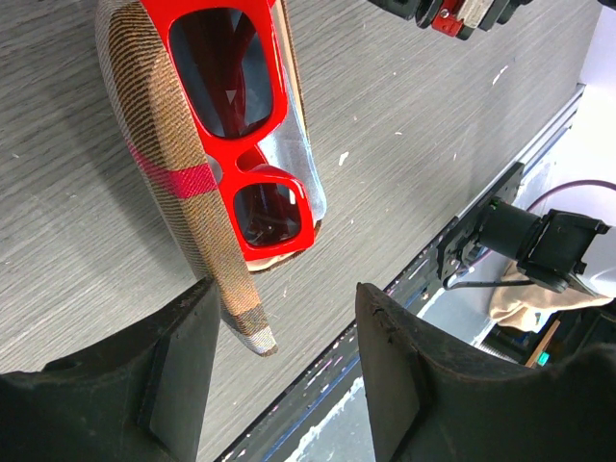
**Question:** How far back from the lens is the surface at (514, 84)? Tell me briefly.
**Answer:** The surface at (514, 84) has a depth from the camera of 455 millimetres.

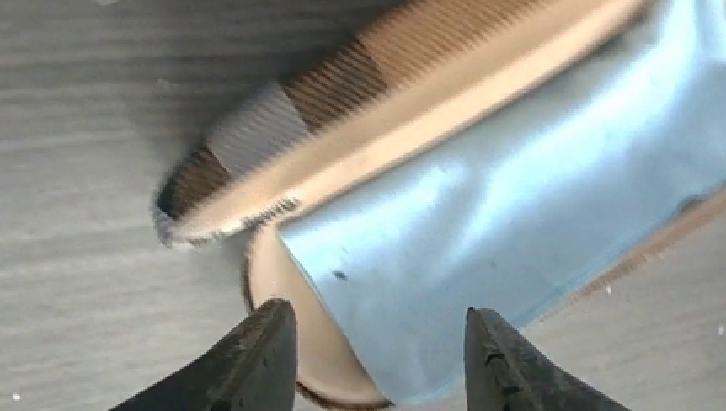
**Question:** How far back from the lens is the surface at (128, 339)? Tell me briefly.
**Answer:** The surface at (128, 339) has a depth from the camera of 208 millimetres.

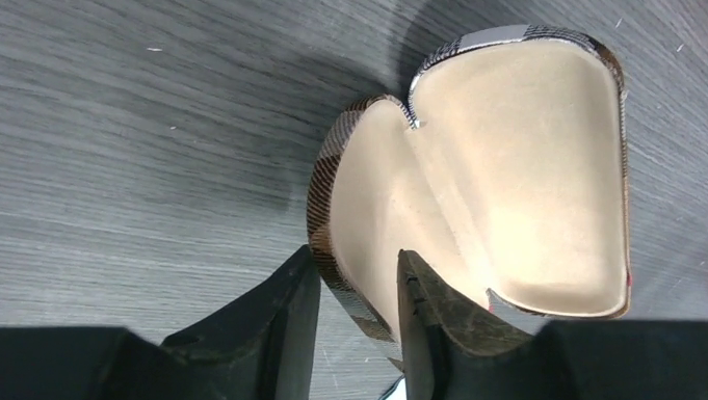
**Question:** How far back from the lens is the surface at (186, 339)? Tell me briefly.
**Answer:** The surface at (186, 339) has a depth from the camera of 73 millimetres.

